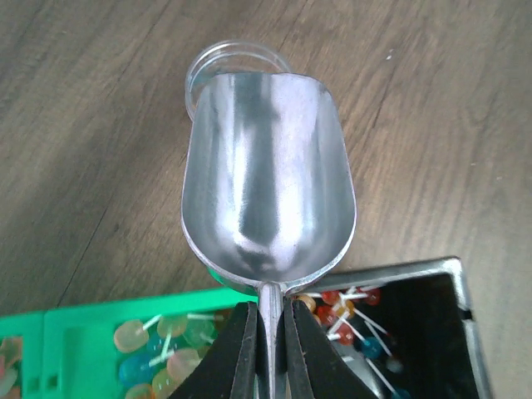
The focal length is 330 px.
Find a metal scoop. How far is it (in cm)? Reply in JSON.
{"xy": [268, 209], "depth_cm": 11.0}
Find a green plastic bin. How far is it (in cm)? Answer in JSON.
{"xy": [71, 357], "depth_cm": 17.4}
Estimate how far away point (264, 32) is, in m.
0.320
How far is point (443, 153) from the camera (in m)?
0.307
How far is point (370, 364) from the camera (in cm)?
25.1
